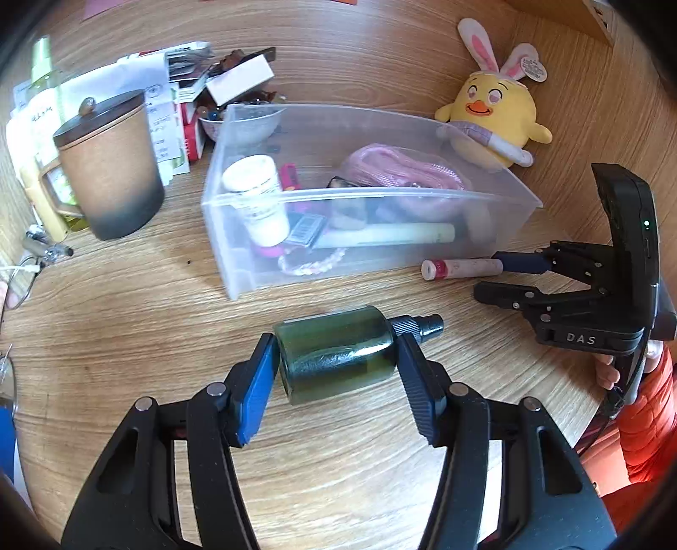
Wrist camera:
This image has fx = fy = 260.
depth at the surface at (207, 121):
0.219 meters
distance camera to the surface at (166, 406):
0.069 meters
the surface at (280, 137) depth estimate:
0.227 meters
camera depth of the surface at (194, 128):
0.210 meters
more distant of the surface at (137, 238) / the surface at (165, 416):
The surface at (137, 238)
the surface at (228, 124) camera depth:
0.156 meters
